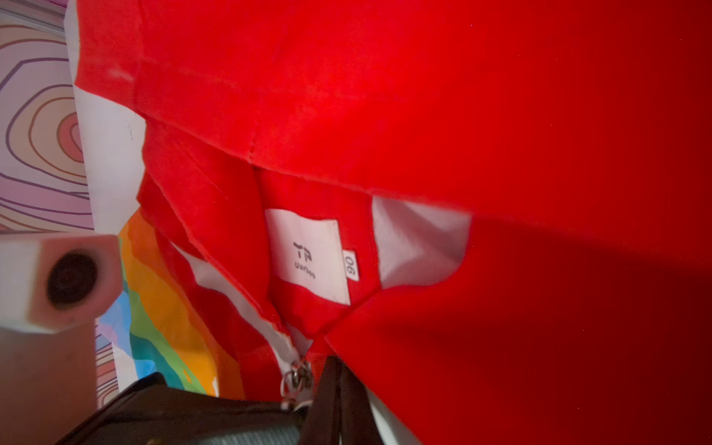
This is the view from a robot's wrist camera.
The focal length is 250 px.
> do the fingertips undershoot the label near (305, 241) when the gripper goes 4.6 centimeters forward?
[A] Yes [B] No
[B] No
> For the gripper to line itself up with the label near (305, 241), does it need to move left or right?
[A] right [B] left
[B] left
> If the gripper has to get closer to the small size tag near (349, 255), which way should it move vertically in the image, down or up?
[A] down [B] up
[B] up
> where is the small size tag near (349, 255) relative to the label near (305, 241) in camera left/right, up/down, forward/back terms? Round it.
2 centimeters to the right / 0 centimeters down / 1 centimeter back
